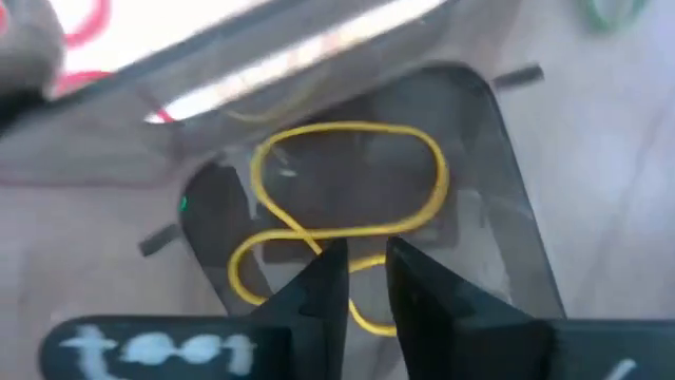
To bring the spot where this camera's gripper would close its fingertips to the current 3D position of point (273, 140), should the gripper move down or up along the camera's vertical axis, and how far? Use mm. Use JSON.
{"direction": "up", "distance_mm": 37}

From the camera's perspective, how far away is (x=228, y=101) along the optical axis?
111 millimetres

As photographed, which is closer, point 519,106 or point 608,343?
point 608,343

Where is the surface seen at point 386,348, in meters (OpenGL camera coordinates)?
(0.019, -0.062, -0.136)

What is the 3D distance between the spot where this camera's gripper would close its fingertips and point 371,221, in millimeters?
17

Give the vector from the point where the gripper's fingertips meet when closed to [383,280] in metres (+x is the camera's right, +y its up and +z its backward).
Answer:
(0.006, -0.014, -0.020)

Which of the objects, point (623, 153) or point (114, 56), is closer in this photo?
point (114, 56)

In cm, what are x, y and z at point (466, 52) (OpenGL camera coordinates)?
(4.4, 4.9, -11.8)

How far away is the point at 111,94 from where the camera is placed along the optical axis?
0.107 metres

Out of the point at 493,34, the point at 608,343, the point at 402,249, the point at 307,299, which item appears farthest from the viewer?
the point at 493,34

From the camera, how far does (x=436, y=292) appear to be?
69 mm

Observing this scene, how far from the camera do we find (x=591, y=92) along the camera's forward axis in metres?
0.125

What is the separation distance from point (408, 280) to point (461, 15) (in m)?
0.092

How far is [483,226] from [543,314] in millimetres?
49

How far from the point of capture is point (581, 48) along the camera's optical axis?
0.399 feet

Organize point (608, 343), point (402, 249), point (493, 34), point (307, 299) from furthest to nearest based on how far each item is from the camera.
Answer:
point (493, 34) > point (402, 249) > point (307, 299) > point (608, 343)

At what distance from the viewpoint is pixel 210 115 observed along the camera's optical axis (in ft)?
0.364

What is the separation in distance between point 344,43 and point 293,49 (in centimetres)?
1.7

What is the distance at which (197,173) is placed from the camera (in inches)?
4.47

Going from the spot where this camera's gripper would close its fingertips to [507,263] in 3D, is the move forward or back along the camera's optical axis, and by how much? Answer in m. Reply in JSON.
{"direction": "forward", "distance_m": 0.025}

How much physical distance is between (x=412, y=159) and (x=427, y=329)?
0.066m

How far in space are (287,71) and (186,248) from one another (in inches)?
2.76

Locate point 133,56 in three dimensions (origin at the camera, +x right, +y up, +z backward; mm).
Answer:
(-65, 43, -107)

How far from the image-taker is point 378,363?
0.450 feet

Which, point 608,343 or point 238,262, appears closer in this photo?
point 608,343

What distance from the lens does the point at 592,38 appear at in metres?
0.121

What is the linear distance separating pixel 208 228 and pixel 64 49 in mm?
70
